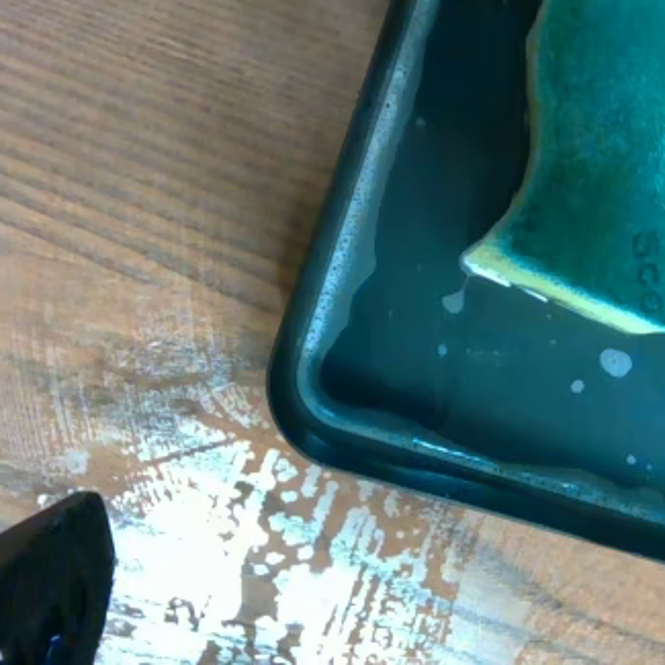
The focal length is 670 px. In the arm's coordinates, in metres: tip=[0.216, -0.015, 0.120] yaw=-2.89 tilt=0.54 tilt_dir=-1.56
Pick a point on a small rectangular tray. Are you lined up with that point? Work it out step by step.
Small rectangular tray: pixel (453, 389)
Where the gripper would land: (350, 430)
Gap right in the picture ≈ 0.035 m
Gap up in the picture ≈ 0.012 m
Picture right, in the arm's axes = (cos(yaw), sin(yaw)) = (cos(-2.89), sin(-2.89)) = (-0.969, -0.249)
Picture up, in the arm's axes = (-sin(yaw), cos(yaw)) = (0.249, -0.969)
Move = gap right × picture right + gap up × picture up = 0.035 × (-0.969, -0.249) + 0.012 × (0.249, -0.969) = (-0.031, -0.020) m
Target = tip + move = (0.216, -0.015) + (-0.031, -0.020) = (0.185, -0.035) m
Length of the move = √((-0.031)² + (-0.020)²) = 0.037 m
Lined up (within 0.02 m)? 0.037 ≥ 0.02, so no
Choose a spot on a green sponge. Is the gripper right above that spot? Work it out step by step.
Green sponge: pixel (598, 244)
Where the gripper would land: (350, 430)
Gap right in the picture ≈ 0.075 m
Gap up in the picture ≈ 0.057 m
Picture right, in the arm's axes = (cos(yaw), sin(yaw)) = (cos(-2.89), sin(-2.89)) = (-0.969, -0.249)
Picture up, in the arm's axes = (-sin(yaw), cos(yaw)) = (0.249, -0.969)
Move = gap right × picture right + gap up × picture up = 0.075 × (-0.969, -0.249) + 0.057 × (0.249, -0.969) = (-0.058, -0.074) m
Target = tip + move = (0.216, -0.015) + (-0.058, -0.074) = (0.158, -0.089) m
Length of the move = √((-0.058)² + (-0.074)²) = 0.094 m
Lined up (within 0.02 m)? 0.094 ≥ 0.02, so no
